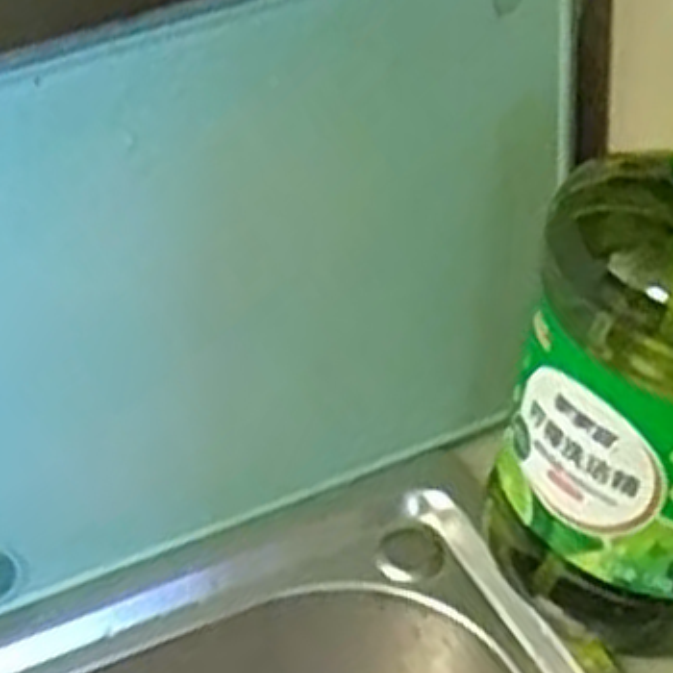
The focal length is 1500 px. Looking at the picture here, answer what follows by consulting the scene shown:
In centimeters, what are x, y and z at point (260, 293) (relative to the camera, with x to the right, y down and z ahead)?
(-3.3, -1.9, 66.0)

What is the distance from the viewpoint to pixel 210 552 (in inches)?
26.99

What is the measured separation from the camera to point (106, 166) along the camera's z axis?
0.584 metres

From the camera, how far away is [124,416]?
66.5 cm

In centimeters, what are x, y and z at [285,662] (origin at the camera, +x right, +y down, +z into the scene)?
(-2.4, 15.6, 70.9)

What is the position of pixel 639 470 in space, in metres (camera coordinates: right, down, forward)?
(0.114, 0.051, 0.570)

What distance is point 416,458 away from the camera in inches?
28.53

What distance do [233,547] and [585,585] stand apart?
16.2 centimetres

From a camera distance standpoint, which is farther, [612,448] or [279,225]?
[279,225]

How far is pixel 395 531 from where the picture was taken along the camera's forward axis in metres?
0.696

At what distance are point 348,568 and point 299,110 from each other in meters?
0.214

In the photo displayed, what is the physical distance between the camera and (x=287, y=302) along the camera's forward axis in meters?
0.668

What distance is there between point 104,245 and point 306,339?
0.113m

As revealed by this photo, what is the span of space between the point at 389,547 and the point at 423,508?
0.079 ft

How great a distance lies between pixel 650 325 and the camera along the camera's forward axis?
57.7cm

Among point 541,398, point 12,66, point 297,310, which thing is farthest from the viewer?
point 297,310

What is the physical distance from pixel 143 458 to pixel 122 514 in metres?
0.030

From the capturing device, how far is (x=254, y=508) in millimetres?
710

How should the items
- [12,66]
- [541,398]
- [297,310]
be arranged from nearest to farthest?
[12,66]
[541,398]
[297,310]

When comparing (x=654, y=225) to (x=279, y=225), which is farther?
(x=279, y=225)

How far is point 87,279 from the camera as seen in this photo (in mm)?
618

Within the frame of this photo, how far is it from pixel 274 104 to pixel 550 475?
0.602ft
